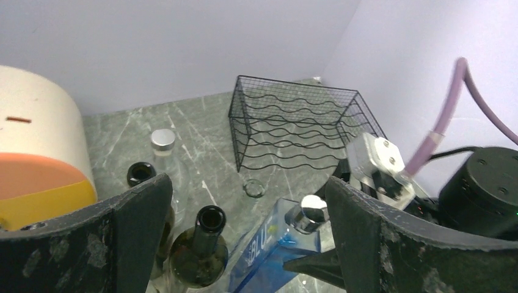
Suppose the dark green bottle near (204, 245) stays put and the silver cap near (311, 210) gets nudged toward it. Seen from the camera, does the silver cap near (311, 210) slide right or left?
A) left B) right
A
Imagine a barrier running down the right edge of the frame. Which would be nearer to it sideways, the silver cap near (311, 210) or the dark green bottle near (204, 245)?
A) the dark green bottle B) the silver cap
B
